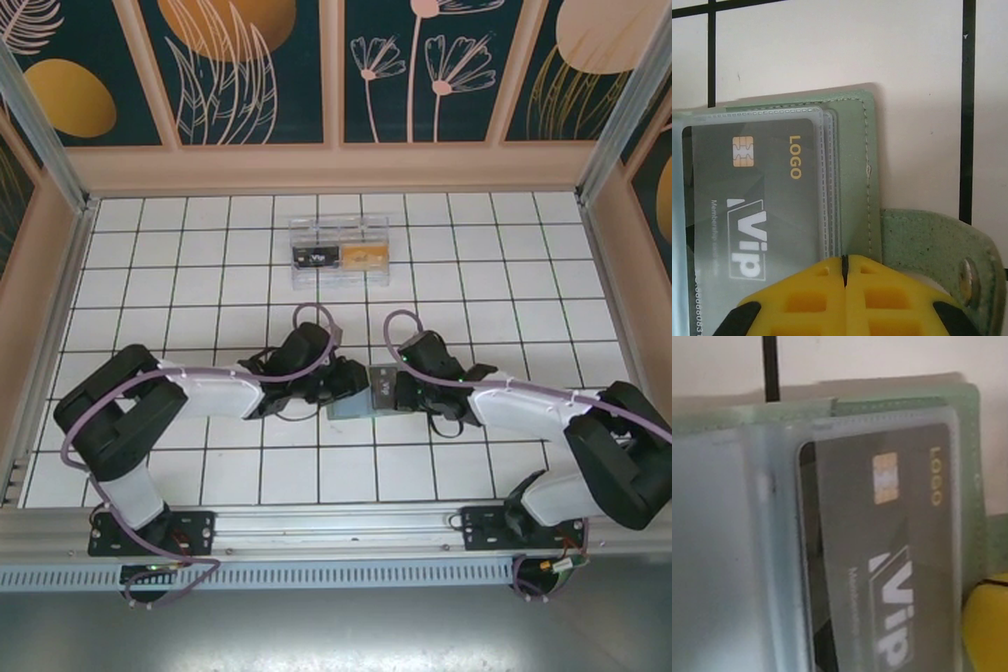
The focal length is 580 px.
Give the depth of pixel (986, 467) relative to the camera. Answer in m. Digits only.
0.182

please estimate depth for the black credit card at (884, 583)
Answer in m. Digits only.
0.138

How far off is pixel (792, 544) from the black credit card at (884, 583)? Answer in m. Digits only.
0.030

Which is further off, pixel (873, 405) or pixel (809, 581)?
pixel (873, 405)

Along the viewing direction, how far away is pixel (917, 538)? Answer in m. Digits only.
0.146

Please report the distance between the lens and pixel (831, 414). Answer in m. Digits only.
0.133

which is nearer, pixel (792, 544) or pixel (961, 413)
pixel (792, 544)

